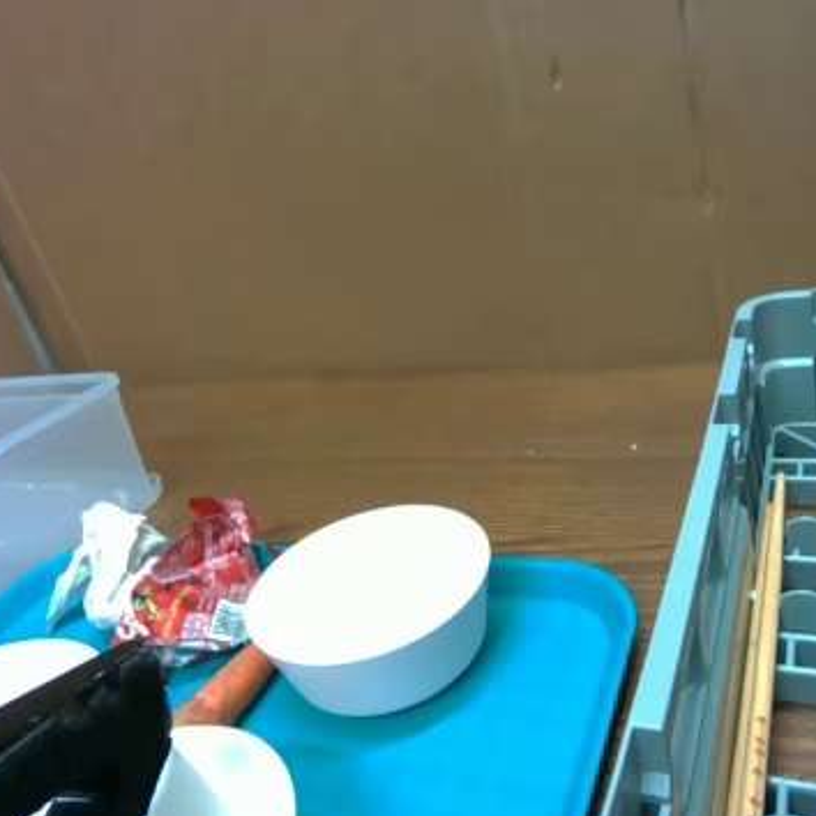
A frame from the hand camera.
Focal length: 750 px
To slide the crinkled red wrapper away from the centre of the photo, which side of it should I push, left or right? -> right
Where should a robot be, left or right of the crinkled red wrapper, to push it away from the side edge of the picture it's nearest? -> left
